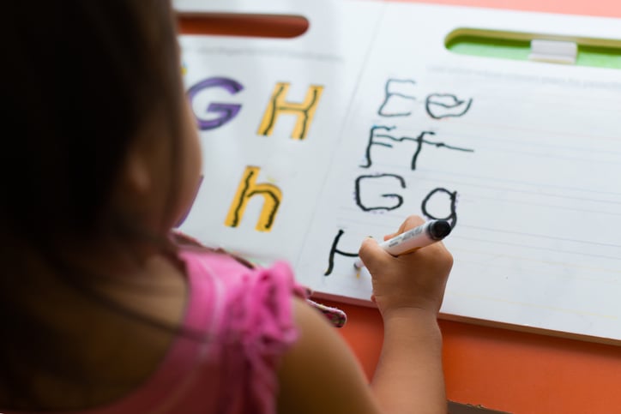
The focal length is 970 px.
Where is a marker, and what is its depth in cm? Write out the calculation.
Location: (413, 239)
Endpoints: (353, 263), (449, 225)
Size in pixels = sqrt((449 - 353)^2 + (263 - 225)^2) = 103 px
True size ≈ 8.0 cm
Depth = focal length * true size / size in pixels = 970 * 8.0 / 103 = 75.3 cm
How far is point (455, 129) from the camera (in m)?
0.90
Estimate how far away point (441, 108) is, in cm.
91.7
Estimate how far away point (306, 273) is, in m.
0.83
